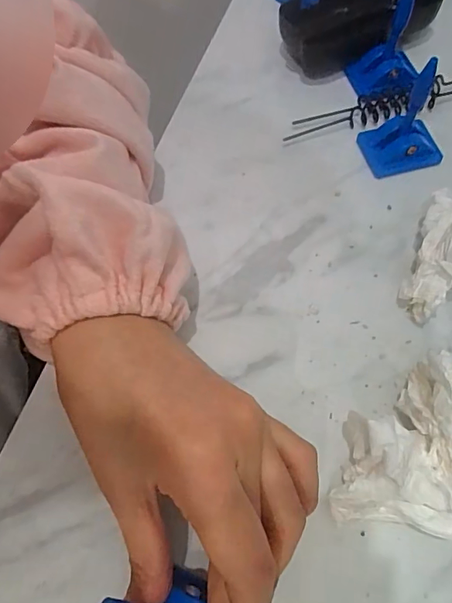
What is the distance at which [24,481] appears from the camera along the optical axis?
20.5 cm

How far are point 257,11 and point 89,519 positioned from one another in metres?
0.354

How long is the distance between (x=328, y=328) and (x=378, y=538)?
4.03 inches

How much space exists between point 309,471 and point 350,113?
229 mm

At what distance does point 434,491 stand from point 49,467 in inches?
6.74

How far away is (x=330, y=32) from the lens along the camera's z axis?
32.3cm

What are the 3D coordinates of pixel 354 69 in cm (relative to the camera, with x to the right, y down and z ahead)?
(8.7, -15.3, 31.1)

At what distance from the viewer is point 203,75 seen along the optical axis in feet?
1.066

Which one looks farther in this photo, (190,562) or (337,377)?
(337,377)

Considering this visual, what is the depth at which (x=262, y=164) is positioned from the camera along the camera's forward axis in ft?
0.943

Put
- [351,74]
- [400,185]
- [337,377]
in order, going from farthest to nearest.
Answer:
[351,74] > [400,185] > [337,377]

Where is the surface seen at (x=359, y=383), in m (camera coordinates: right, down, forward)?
(0.067, 0.041, 0.216)

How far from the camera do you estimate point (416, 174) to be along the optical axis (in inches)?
10.88

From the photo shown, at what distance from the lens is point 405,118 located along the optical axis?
0.269m

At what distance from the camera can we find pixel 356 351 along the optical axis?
22.4 cm

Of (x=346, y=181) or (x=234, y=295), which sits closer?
(x=234, y=295)

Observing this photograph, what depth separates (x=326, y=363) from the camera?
0.222 m

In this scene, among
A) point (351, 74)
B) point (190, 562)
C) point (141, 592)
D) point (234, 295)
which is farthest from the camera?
point (351, 74)

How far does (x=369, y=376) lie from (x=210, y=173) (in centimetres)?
15.6

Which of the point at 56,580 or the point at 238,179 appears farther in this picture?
the point at 238,179

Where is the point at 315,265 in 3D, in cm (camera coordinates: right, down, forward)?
(5.1, -1.9, 25.0)

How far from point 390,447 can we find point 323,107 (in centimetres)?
22.4

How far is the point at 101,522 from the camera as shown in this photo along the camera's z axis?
195mm
